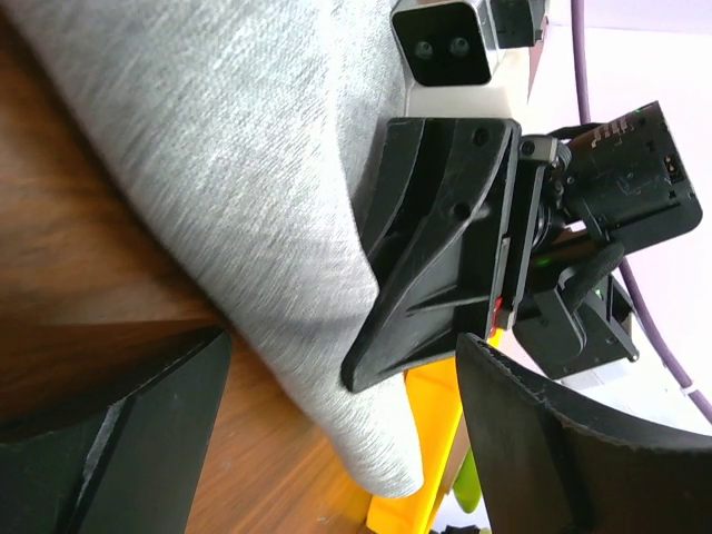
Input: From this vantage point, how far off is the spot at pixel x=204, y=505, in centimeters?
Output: 17.1 centimeters
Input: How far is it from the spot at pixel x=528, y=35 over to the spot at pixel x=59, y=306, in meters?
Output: 0.196 meters
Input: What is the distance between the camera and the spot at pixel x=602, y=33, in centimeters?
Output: 69.6 centimeters
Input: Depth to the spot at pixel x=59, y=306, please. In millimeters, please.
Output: 96 millimeters
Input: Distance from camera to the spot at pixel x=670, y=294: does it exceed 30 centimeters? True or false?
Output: true
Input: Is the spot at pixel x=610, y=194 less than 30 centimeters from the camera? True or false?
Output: true
